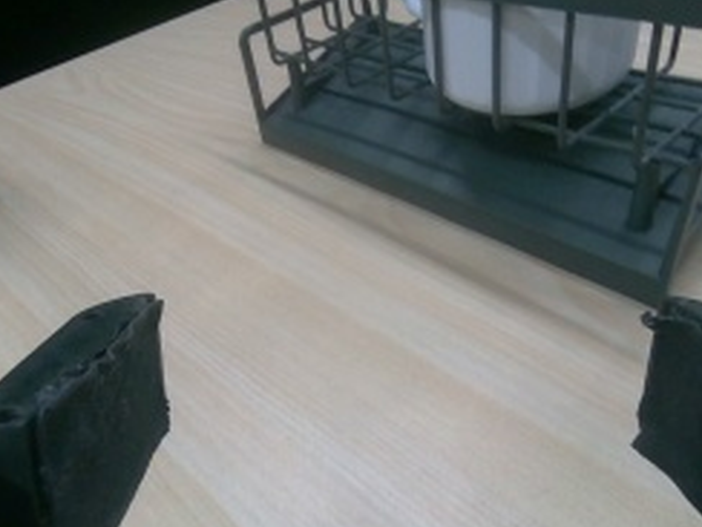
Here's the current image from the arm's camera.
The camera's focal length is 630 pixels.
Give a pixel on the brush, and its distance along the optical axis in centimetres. This image doesn't seem to have a brush in it.
Where in the image do you see the basket, and how far from the camera (in centimetres)? x=539, y=182, 25.5 centimeters
Which lies at the greater depth: the surface at x=366, y=41 or the surface at x=361, y=300? Tell me briefly. The surface at x=366, y=41, by depth.
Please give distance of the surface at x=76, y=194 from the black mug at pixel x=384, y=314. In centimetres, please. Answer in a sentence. No black mug in view, so I can't say.
how far away is the surface at x=407, y=223 from the camera in this shot
In centimetres, please. Tell me briefly. Approximately 28.0 centimeters.
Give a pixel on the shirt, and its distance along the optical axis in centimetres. I don't see any shirt in this image.
